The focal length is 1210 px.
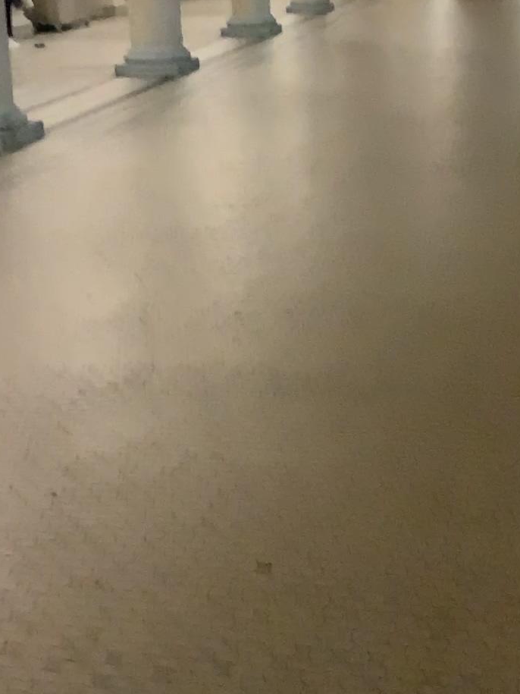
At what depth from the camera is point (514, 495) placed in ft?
10.7

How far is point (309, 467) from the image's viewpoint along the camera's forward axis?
138 inches

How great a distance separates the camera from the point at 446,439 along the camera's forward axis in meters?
3.63

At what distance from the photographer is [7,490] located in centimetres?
344

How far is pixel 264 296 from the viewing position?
4968 millimetres

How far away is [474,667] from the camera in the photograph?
2.56 meters

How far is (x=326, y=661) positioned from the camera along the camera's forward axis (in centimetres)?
261

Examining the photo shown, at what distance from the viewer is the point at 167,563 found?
3.02m

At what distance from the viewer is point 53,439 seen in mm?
3762

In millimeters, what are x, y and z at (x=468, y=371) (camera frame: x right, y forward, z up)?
(709, 4116, -81)

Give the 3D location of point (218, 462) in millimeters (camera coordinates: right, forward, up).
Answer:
(-119, 3570, -332)
